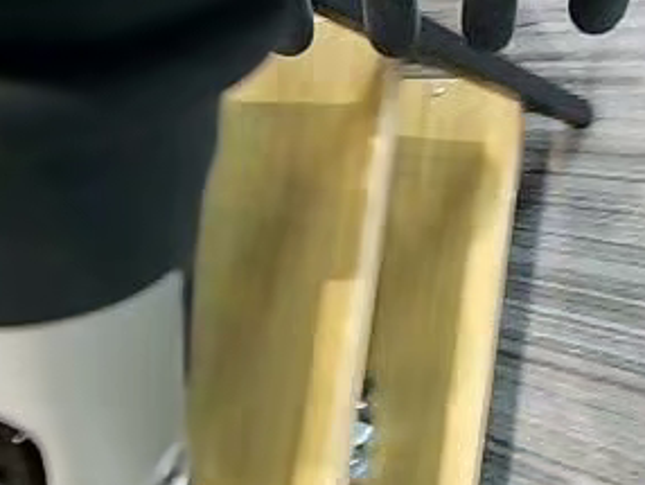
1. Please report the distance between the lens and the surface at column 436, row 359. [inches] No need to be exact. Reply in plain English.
I'd estimate 24 in.
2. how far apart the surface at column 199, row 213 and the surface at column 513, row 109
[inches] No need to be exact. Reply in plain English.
Around 22 in.
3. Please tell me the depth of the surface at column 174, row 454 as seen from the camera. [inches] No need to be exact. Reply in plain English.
Its depth is about 3 in.
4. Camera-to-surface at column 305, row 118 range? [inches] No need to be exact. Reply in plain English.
The depth is 18 in.
